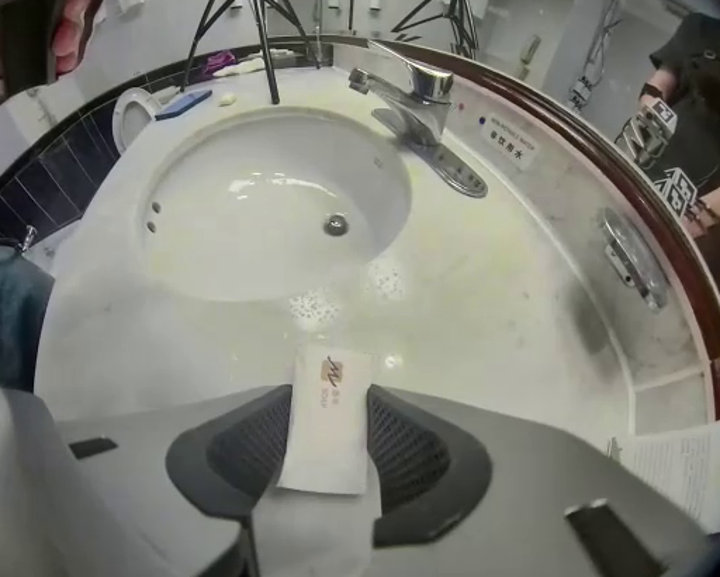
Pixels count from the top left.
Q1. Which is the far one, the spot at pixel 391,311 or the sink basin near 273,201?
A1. The sink basin near 273,201

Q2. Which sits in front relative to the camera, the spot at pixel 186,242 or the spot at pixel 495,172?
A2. The spot at pixel 186,242

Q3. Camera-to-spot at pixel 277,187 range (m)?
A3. About 0.356 m

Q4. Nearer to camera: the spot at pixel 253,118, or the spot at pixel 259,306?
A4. The spot at pixel 259,306

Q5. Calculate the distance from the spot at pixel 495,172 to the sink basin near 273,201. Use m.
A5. About 0.378 m

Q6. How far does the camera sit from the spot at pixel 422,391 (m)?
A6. About 0.126 m

